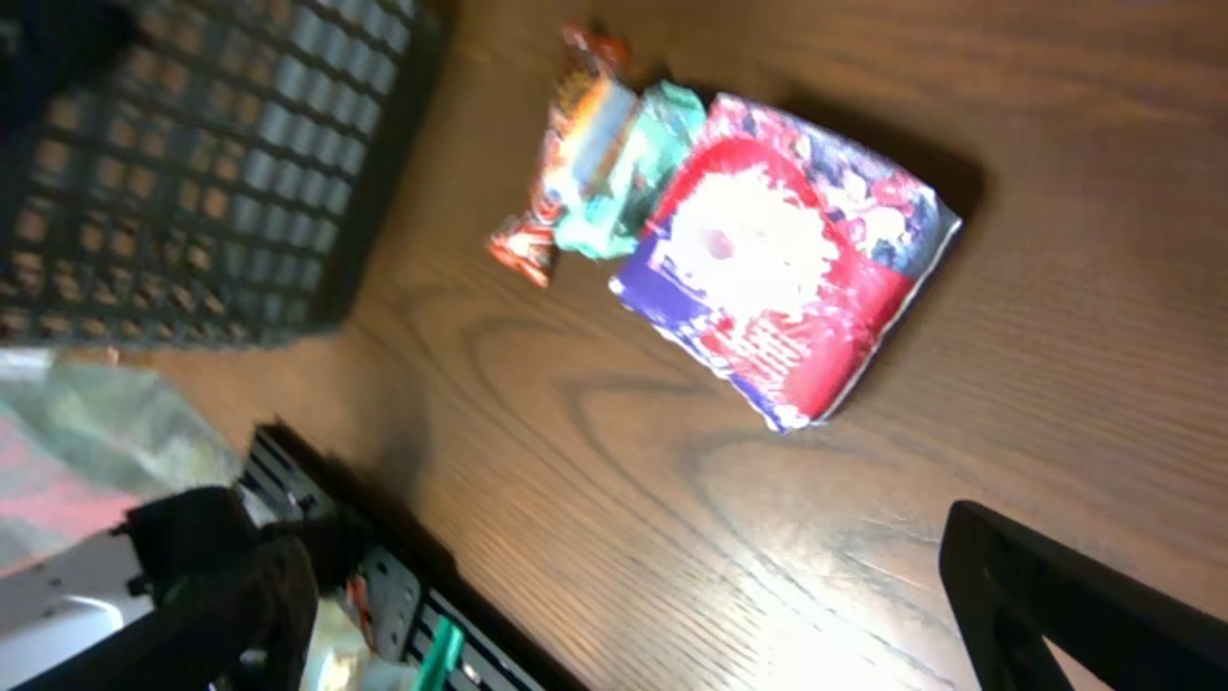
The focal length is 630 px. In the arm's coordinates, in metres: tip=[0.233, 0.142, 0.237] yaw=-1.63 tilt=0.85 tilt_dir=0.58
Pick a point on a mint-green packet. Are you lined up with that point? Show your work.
Mint-green packet: at (599, 229)
Where the gripper would land if lowered vertically: (902, 513)
Gap right in the image ≈ -0.143 m
Gap up in the image ≈ 0.159 m
Image right, in the arm's axes = (cos(yaw), sin(yaw)) = (cos(-1.63), sin(-1.63)) = (-0.059, -0.998)
Image up, in the arm's axes = (-sin(yaw), cos(yaw)) = (0.998, -0.059)
Move = gap right × image right + gap up × image up = -0.143 × (-0.059, -0.998) + 0.159 × (0.998, -0.059) = (0.167, 0.133) m
Goal = tip + move = (0.233, 0.142) + (0.167, 0.133) = (0.400, 0.275) m
Distance to move = √(0.167² + 0.133²) = 0.213 m
Lined up (within 0.02 m)? 0.213 ≥ 0.02, so no
